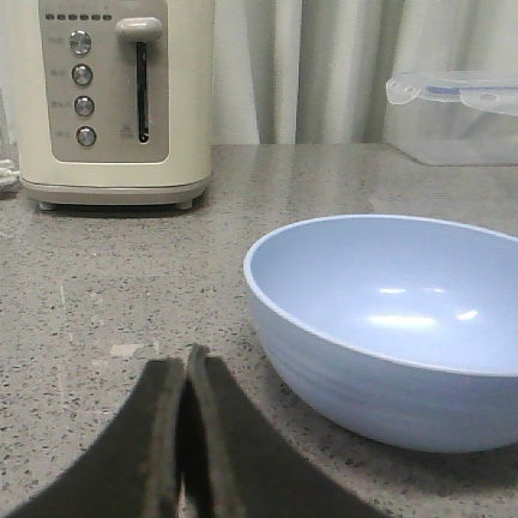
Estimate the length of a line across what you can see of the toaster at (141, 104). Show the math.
Physical size: about 13.8 cm
Edges: (16, 104), (211, 104)
Size in pixels = 211 - 16 = 195 px
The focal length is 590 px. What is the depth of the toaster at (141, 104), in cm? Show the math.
Depth = focal length * physical size / size in pixels = 590 * 13.8 / 195 = 41.8 cm
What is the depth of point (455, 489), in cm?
20.3
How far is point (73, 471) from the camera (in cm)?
7.6
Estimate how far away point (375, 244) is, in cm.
28.8
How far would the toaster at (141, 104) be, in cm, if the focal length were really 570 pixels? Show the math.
Depth = focal length * physical size / size in pixels = 570 * 13.8 / 195 = 40.3 cm
